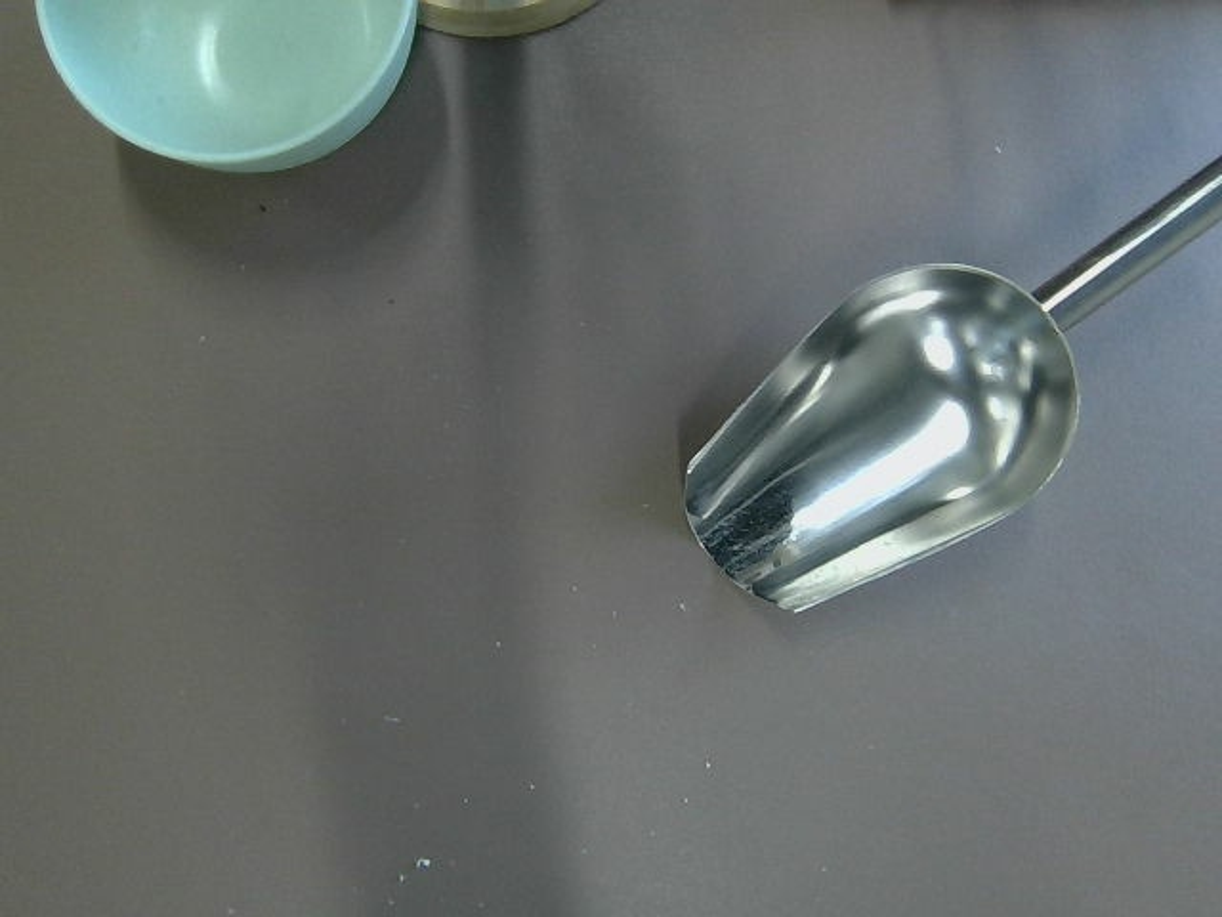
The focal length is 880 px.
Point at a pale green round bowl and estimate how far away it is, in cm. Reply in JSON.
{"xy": [224, 71], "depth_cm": 35.9}
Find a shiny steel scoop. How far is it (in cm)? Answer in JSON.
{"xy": [886, 444], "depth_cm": 33.7}
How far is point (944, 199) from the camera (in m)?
0.363
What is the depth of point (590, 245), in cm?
36.2
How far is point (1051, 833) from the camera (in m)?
0.354
